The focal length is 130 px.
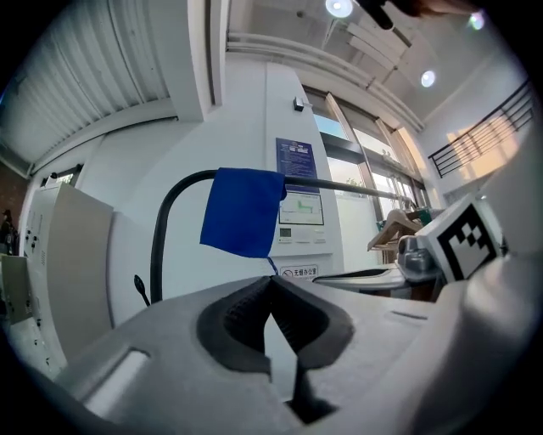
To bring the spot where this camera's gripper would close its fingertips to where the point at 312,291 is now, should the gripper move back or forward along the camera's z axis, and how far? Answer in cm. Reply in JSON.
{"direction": "back", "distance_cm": 3.5}

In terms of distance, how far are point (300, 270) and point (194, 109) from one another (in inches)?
54.05

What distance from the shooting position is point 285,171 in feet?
2.727

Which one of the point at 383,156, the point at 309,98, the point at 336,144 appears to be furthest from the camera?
the point at 309,98

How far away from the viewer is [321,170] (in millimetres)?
904

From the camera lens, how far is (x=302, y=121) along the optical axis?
104.3 centimetres

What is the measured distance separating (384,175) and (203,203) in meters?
2.549

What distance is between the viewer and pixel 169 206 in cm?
24.1

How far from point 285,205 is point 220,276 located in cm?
54.4

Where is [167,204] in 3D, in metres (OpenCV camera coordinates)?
(-0.229, -0.025, 0.237)

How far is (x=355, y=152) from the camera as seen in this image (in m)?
1.462

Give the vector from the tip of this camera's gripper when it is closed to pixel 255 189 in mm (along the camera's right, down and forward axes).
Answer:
(-41, -110, 159)

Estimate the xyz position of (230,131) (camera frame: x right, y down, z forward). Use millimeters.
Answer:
(-319, -654, 865)

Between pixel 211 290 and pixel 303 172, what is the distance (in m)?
0.895

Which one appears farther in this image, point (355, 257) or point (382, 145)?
point (382, 145)

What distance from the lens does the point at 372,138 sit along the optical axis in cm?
208.0

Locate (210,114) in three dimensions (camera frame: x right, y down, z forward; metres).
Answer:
(-0.529, -0.885, 0.885)

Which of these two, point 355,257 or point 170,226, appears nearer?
point 170,226

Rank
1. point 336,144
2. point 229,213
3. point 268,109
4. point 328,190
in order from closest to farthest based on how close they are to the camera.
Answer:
1. point 229,213
2. point 328,190
3. point 268,109
4. point 336,144

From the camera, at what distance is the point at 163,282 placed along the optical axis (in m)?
0.531

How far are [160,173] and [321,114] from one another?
2650 mm

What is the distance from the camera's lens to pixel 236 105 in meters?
0.965

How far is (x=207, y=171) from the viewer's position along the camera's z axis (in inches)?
10.89

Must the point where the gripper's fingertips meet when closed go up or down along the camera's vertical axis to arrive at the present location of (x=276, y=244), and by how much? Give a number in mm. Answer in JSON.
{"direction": "down", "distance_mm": 105}

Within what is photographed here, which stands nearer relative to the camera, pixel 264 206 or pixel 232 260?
pixel 264 206

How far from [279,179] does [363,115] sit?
4082mm

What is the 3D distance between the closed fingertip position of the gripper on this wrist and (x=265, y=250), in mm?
136
